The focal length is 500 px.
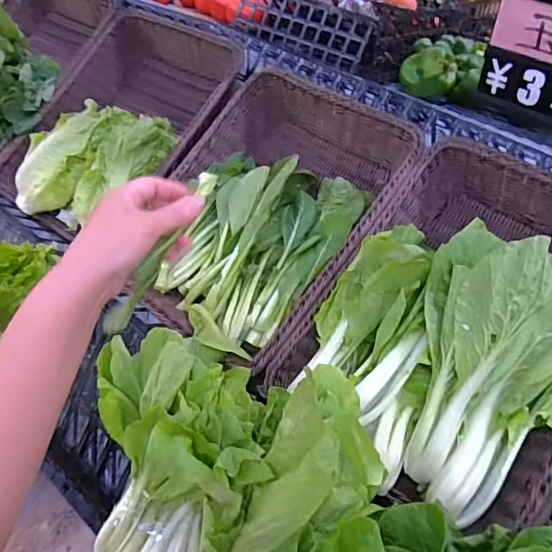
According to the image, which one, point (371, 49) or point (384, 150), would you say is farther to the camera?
point (371, 49)

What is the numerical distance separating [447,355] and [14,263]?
1.578 ft

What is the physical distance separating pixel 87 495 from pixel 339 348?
0.359 meters

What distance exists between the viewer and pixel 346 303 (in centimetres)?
52.1

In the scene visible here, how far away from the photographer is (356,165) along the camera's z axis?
708 mm

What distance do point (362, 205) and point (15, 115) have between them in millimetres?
622

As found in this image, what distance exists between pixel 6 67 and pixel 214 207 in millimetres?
472

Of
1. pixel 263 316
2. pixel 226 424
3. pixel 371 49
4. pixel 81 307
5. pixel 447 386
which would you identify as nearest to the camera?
pixel 81 307

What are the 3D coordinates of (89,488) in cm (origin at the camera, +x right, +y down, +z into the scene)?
(-22.6, 25.8, 60.2)

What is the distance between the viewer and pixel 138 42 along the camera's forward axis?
34.33 inches

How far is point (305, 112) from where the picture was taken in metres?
0.735

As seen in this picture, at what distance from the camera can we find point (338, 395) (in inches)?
16.26

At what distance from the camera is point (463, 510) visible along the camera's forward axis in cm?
45.6

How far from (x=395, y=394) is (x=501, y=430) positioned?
0.329ft

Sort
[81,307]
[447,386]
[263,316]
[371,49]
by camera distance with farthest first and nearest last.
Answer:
[371,49] > [263,316] > [447,386] > [81,307]

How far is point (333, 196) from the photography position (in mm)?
639

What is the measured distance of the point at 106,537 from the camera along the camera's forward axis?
18.37 inches

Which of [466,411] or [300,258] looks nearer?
[466,411]

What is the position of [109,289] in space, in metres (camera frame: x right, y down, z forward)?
(-0.127, 0.011, 0.379)

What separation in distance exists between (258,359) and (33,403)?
27.5 cm

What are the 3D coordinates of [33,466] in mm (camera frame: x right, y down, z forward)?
(-169, 133, 346)

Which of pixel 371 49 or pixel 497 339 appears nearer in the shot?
pixel 497 339

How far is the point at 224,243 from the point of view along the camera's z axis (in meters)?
0.672
